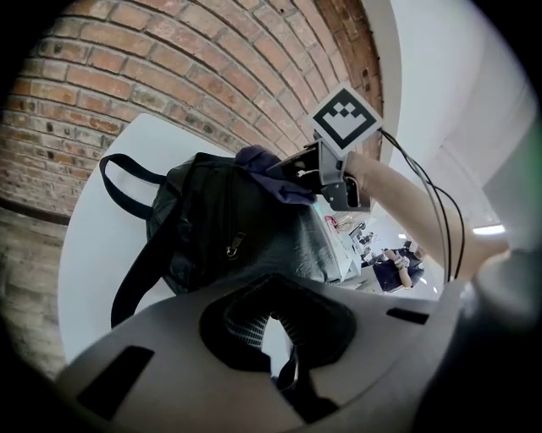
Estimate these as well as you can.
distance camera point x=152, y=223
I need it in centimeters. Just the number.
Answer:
11.3
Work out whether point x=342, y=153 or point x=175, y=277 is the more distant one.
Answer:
point x=342, y=153
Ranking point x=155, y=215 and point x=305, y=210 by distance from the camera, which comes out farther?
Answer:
point x=305, y=210
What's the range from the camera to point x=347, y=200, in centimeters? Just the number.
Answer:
17.0
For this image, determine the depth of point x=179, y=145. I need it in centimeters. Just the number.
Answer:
26.4
